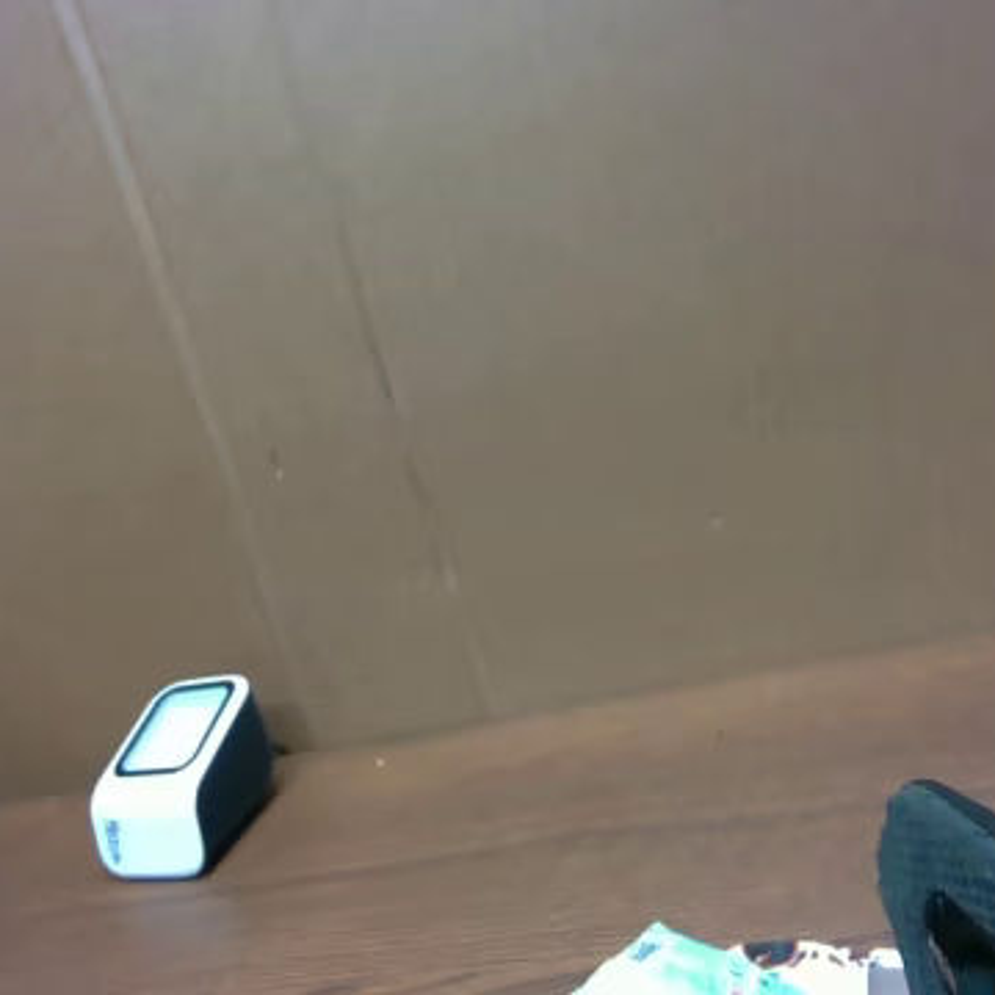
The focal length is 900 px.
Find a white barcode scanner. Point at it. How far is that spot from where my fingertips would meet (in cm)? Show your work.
Where the fingertips would meet: pixel (451, 822), depth ≈ 9.5 cm
White barcode scanner: pixel (181, 789), depth ≈ 57.3 cm
Forward = object depth - fingertip depth = 57.3 - 9.5 = 47.8 cm
Right of the fingertips ≈ -17.4 cm
Down from the fingertips ≈ 15.5 cm
Straight-line distance = sqrt(forward^2 + right^2 + down^2) = sqrt(47.8^2 + (-17.4)^2 + 15.5^2) = 53.2 cm
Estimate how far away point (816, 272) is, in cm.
55.2
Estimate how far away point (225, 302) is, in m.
0.637
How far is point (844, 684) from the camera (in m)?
0.580
